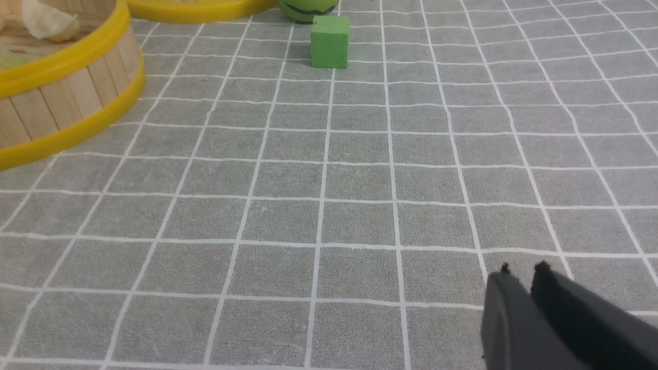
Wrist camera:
Q: hey which is further back, point (27, 198) or point (522, 31)
A: point (522, 31)
Q: hey which is further back, point (112, 335) or point (203, 124)
A: point (203, 124)
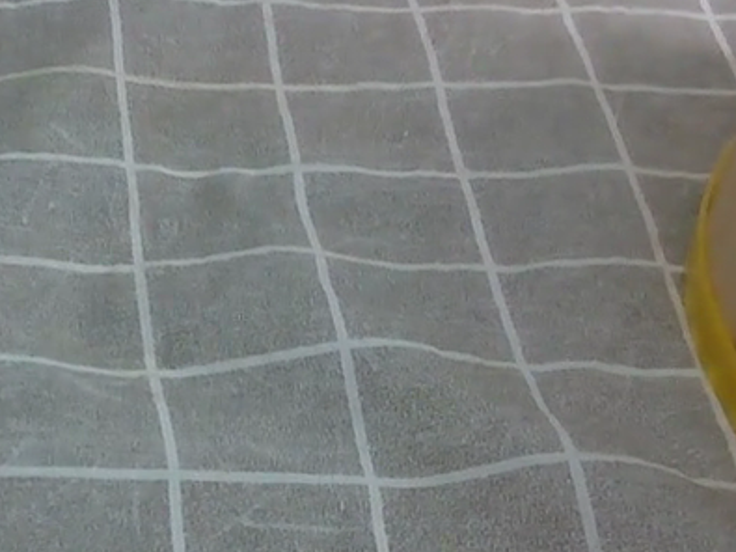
Q: hey which is further back, point (328, 4) or point (172, 252)
A: point (328, 4)
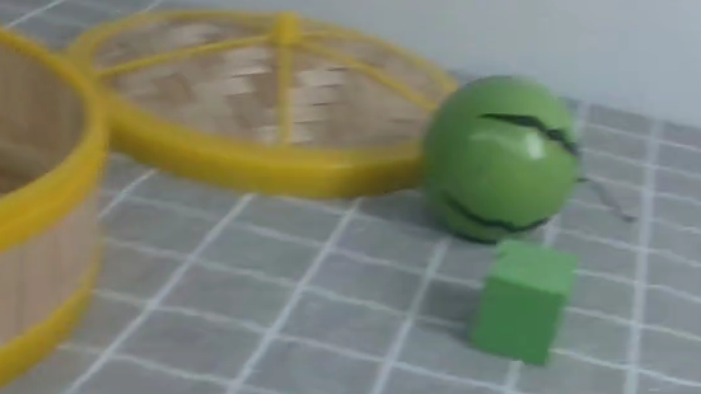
Q: hey which is further back, point (599, 27) or point (251, 169)
A: point (599, 27)
